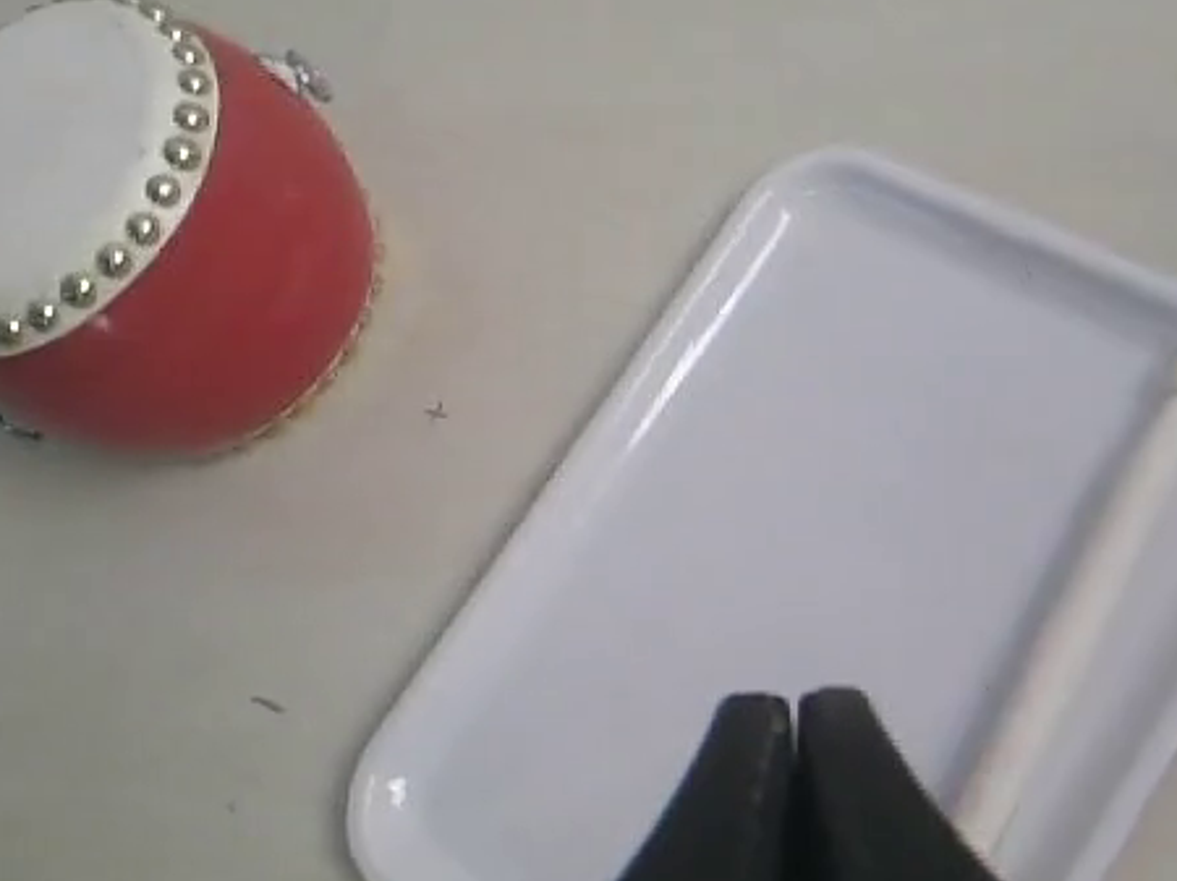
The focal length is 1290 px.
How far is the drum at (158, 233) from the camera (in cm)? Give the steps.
Actual size ~ 13.9 cm
Opposite edges: (158, 3), (158, 453)
Size in pixels = 453 - 3 = 450 px
Depth = focal length * actual size / size in pixels = 1290 * 13.9 / 450 = 39.8 cm
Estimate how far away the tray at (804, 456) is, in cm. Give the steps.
Actual size ~ 19.3 cm
Opposite edges: (573, 447), (1129, 828)
Size in pixels = sqrt((1129 - 573)**2 + (828 - 447)**2) = 674 px
Depth = focal length * actual size / size in pixels = 1290 * 19.3 / 674 = 36.9 cm
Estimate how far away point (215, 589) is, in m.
0.436
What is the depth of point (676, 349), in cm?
40.4
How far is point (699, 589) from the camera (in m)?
0.379
